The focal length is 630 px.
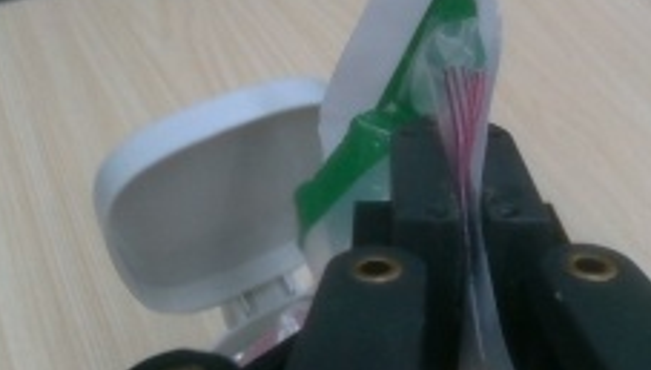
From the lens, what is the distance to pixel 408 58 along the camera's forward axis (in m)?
0.124

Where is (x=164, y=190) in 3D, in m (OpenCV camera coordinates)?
(-0.039, 0.001, 0.157)

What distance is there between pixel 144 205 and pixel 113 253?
0.060 feet

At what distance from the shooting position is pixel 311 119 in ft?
0.538

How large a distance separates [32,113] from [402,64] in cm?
31.8

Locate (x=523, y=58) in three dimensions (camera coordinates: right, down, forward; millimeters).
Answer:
(138, -88, 418)

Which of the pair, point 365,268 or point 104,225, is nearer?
point 365,268

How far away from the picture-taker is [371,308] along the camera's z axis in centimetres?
6.4

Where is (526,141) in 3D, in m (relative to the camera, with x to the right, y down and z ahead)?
(0.125, -0.027, 0.378)

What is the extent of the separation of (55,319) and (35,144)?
109 millimetres

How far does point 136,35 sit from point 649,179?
1.118 feet

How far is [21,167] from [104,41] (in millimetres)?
103

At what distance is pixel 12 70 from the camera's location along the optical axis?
40.1 cm

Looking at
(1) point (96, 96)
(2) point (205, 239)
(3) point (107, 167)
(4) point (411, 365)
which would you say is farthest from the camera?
(1) point (96, 96)

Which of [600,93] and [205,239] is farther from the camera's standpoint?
[600,93]

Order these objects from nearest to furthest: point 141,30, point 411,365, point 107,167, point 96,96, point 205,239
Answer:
point 411,365 → point 107,167 → point 205,239 → point 96,96 → point 141,30

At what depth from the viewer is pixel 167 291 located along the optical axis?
189mm

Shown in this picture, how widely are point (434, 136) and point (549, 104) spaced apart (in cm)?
32.3

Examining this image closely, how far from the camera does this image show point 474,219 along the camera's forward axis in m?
0.081

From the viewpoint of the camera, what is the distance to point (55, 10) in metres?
0.431

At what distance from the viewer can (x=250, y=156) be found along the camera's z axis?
164mm

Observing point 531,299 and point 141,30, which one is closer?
point 531,299

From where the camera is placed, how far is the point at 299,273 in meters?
0.213
